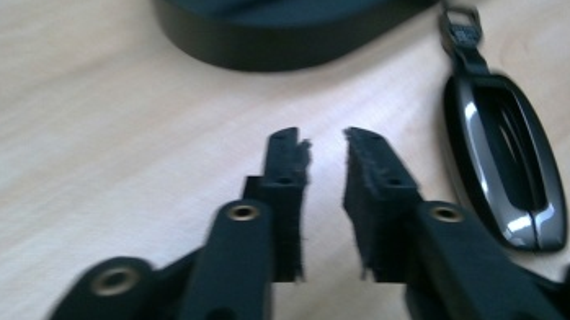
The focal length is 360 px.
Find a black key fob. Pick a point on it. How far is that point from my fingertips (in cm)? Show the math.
Where the fingertips would meet: at (319, 160), depth ≈ 11.4 cm
Black key fob: at (503, 167), depth ≈ 13.9 cm
Ahead = object depth - fingertip depth = 13.9 - 11.4 = 2.5 cm
Right of the fingertips ≈ 7.5 cm
Down from the fingertips ≈ 0.4 cm
Total distance = sqrt(ahead^2 + right^2 + down^2) = sqrt(2.5^2 + 7.5^2 + 0.4^2) = 7.9 cm
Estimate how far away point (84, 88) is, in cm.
18.1
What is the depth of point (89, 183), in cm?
15.0
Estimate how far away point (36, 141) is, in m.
0.162
